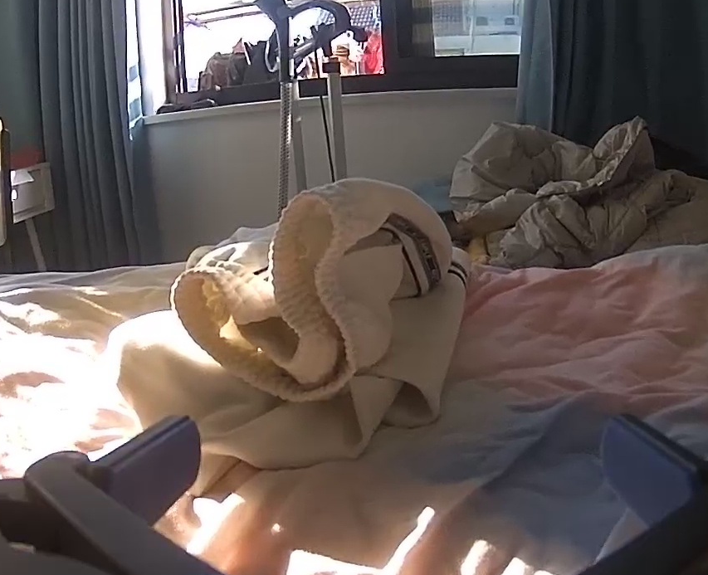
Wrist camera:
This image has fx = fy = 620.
For the spot at pixel [377, 78] and the spot at pixel [210, 266], which is farther from the camera? Use a full sentence.
Of the two, the spot at pixel [377, 78] and the spot at pixel [210, 266], the farther is the spot at pixel [377, 78].
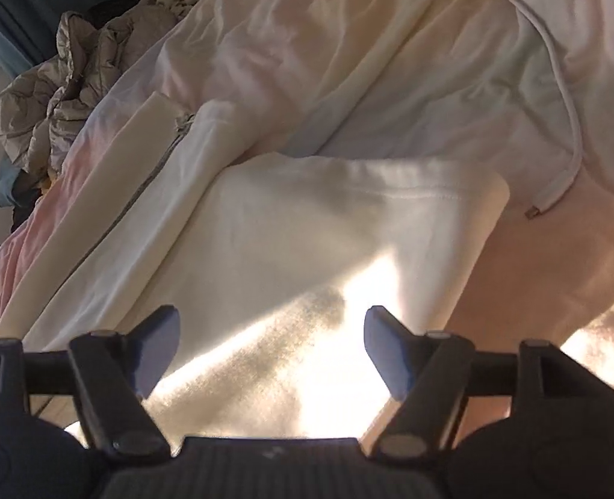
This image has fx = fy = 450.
For the spot at pixel [232, 124] and the spot at pixel [463, 220], which is farther from the camera? Use a full sentence.
Of the two, the spot at pixel [232, 124] and the spot at pixel [463, 220], the farther is the spot at pixel [232, 124].
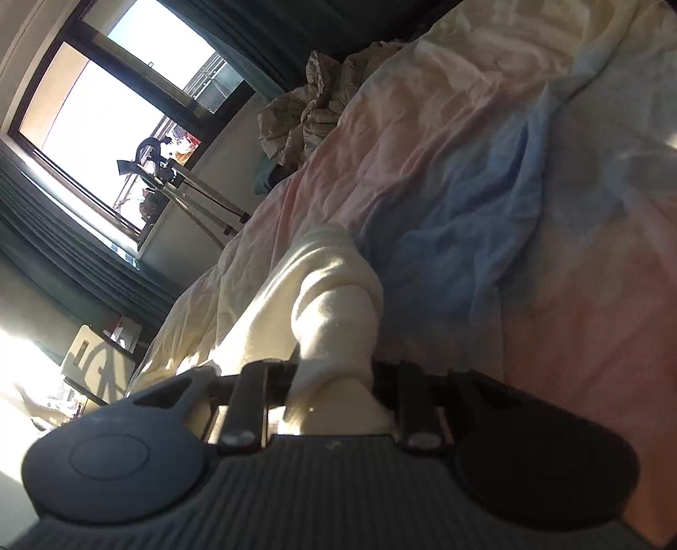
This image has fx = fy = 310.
For the spot at pixel [143, 338] and the spot at pixel [496, 339], which is farther from the camera? Use a full sentence.
Of the two, the spot at pixel [143, 338] and the spot at pixel [496, 339], the farther is the spot at pixel [143, 338].
